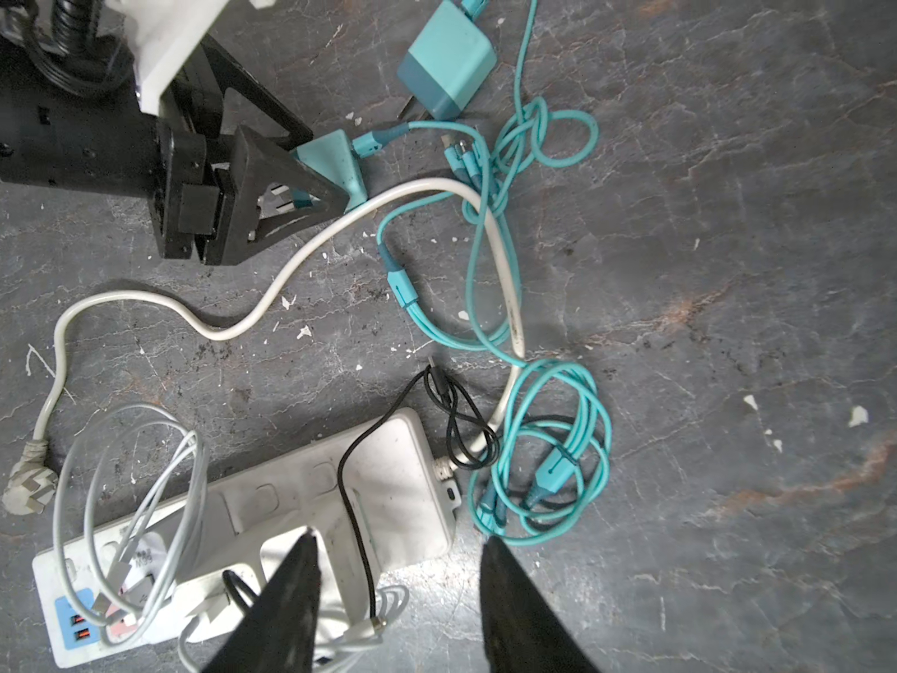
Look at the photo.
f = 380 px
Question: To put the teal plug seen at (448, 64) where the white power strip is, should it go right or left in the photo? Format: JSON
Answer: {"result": "left"}

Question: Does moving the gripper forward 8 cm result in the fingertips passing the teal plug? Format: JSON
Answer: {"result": false}

